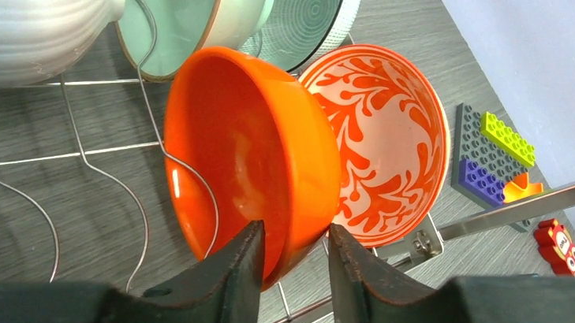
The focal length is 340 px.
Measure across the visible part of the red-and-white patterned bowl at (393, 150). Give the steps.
True size ≈ 10.6 cm
Edge pixels: (359, 44), (405, 235)
Size in the image = √((405 − 359)² + (235 − 44)²) = 196 px
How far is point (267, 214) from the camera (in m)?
0.18
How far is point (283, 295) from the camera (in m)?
0.24
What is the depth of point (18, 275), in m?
0.18
